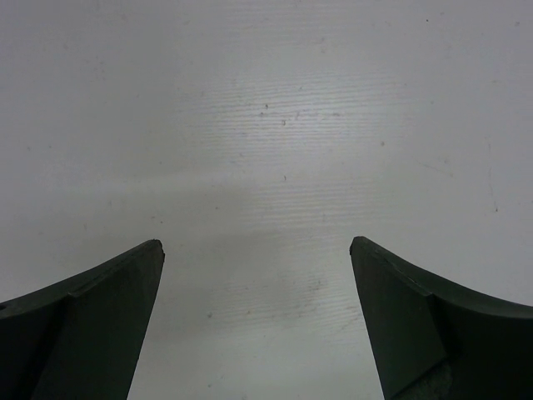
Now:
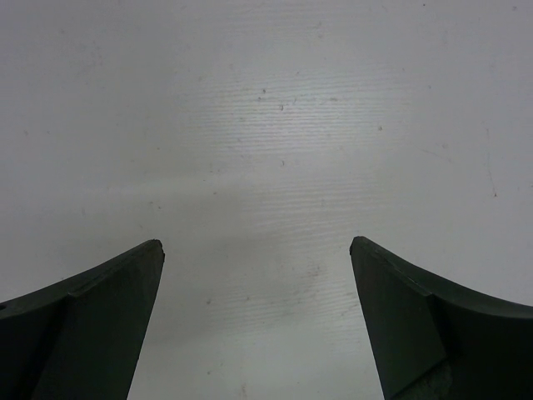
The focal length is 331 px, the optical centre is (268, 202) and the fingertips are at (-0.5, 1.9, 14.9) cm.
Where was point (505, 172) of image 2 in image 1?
[506, 187]
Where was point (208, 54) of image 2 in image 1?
[211, 69]
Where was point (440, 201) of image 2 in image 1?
[441, 215]
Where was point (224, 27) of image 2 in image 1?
[227, 42]
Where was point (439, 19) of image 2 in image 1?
[443, 33]
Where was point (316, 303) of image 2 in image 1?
[316, 316]
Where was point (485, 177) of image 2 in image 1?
[486, 191]
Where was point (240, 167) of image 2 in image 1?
[242, 181]
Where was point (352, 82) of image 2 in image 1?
[355, 97]
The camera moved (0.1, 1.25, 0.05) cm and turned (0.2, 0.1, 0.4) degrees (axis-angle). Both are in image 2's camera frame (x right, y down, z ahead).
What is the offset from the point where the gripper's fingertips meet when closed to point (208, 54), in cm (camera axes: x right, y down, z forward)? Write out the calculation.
In image 1: (211, 69)
Lens distortion: small
Corrected for the turn = (211, 69) rotated by (-0.2, -0.1, -0.4) degrees = (210, 71)
Shift in y = 71 − 54 = 17 px
Pixels from centre = 71 − 202 = -131 px
Depth = (focal length × move down − pixels from centre × move ahead) ÷ shift = (331 × 1.25 − (-131) × 0.05) ÷ 17 = (413.75 − (-6.55)) ÷ 17 = 420.3 ÷ 17 = 24.7 cm
Right of the camera = (x − centre x) × depth ÷ focal length = (208 − 268) × 24.7 ÷ 331 = -4.5 cm
Down from the camera = (y − centre y) × depth ÷ focal length = (54 − 202) × 24.7 ÷ 331 = -11.0 cm
From the fingertips = (right, down, depth) − fingertips = (-4.5, -11.0, 24.7) − (-0.5, 1.9, 14.9) = (-4.0, -12.9, 9.8) cm
Would closing now pinch that exact spot? no
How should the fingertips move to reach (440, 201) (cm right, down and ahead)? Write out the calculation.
In image 1: (441, 215)
Lens distortion: small
Corrected for the turn = (441, 215) rotated by (-0.2, -0.1, -0.4) degrees = (440, 215)
Shift in y = 215 − 201 = 14 px
Pixels from centre = 215 − 202 = 13 px
Depth = (focal length × move down − pixels from centre × move ahead) ÷ shift = (331 × 1.25 − 13 × 0.05) ÷ 14 = (413.75 − 0.65) ÷ 14 = 413.1 ÷ 14 = 29.5 cm
Right of the camera ≈ 15.6 cm
Down from the camera ≈ -0.1 cm
From the fingertips = (right, down, depth) − fingertips = (15.6, -0.1, 29.5) − (-0.5, 1.9, 14.9) = (16.1, -2.0, 14.6) cm
Would closing now pinch that exact spot? no
